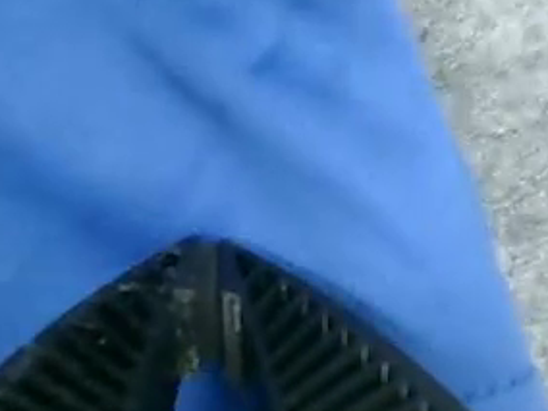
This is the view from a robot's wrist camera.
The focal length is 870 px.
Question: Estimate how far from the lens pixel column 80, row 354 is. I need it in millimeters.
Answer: approx. 105 mm

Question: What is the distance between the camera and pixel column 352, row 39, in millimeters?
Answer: approx. 122 mm

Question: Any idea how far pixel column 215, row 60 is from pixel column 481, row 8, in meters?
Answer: approx. 0.042 m

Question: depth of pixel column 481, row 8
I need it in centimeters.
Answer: approx. 13.1 cm

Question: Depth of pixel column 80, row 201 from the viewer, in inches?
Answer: approx. 5.0 in

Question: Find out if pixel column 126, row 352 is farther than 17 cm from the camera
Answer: no

